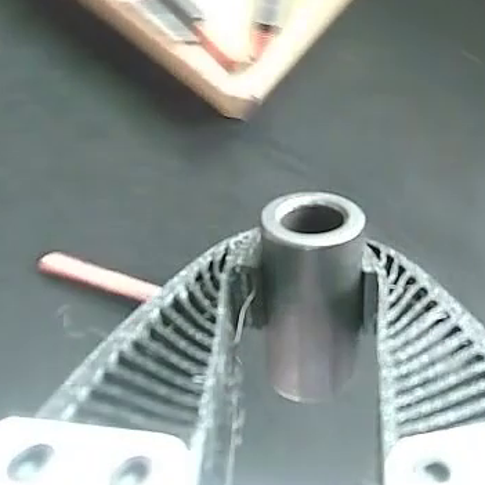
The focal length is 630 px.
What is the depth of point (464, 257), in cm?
38.8
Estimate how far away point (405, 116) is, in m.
0.41
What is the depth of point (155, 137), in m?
0.35
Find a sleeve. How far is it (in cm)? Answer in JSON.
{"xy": [312, 315], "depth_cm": 12.0}
